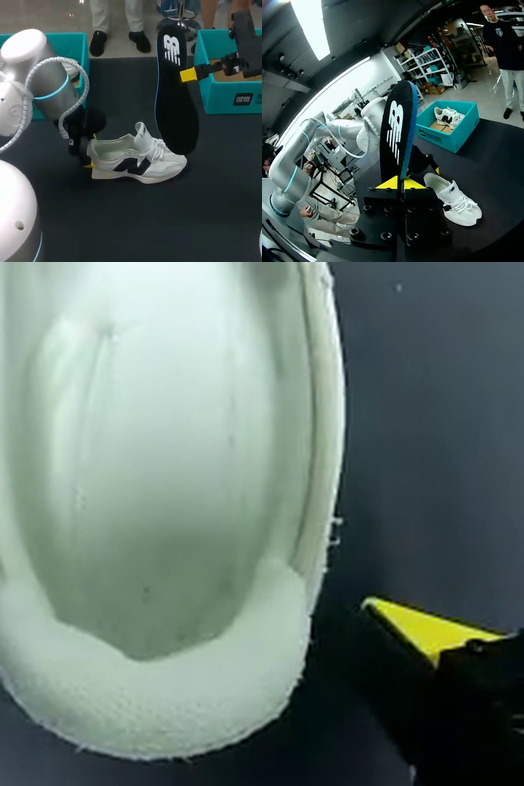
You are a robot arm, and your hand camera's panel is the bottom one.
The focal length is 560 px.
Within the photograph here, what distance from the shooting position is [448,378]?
20.7 centimetres

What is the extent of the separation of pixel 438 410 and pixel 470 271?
69mm

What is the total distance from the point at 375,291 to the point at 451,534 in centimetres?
9.8

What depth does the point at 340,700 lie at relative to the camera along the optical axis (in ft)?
0.62

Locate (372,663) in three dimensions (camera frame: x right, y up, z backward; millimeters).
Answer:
(23, -29, -109)

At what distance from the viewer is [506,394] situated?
0.697 feet

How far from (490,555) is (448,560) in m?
0.02

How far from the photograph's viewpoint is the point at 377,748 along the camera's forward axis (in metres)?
0.19

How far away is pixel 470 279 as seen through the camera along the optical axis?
8.42 inches

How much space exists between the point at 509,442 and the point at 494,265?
3.19 inches

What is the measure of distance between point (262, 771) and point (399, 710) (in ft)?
0.34

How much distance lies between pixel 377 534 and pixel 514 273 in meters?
0.14

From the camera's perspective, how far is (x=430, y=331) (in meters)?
0.21

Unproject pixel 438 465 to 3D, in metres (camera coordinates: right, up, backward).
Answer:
(0.067, 0.019, -0.203)

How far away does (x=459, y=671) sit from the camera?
0.259 ft

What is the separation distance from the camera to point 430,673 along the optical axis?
86 millimetres

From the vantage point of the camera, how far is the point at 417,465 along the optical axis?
20.1cm

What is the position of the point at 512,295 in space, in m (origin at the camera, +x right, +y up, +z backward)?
(0.117, 0.095, -0.218)
